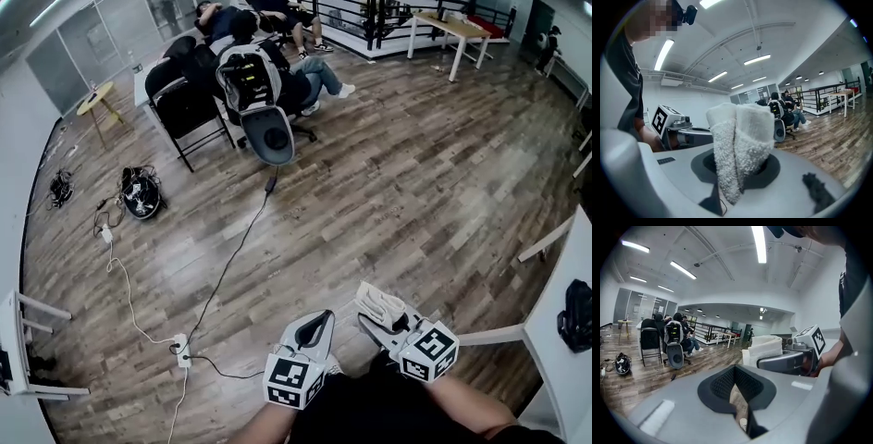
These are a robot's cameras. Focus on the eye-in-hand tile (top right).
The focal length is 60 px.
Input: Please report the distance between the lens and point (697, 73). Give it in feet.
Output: 10.5
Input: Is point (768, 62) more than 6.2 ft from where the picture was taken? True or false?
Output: true
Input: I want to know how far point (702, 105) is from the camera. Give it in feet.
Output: 13.0
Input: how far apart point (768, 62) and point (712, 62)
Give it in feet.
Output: 13.1
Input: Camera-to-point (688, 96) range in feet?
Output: 10.2
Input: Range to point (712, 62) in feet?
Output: 9.4
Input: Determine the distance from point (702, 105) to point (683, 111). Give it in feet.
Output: 4.6
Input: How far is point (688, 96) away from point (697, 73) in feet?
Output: 5.0
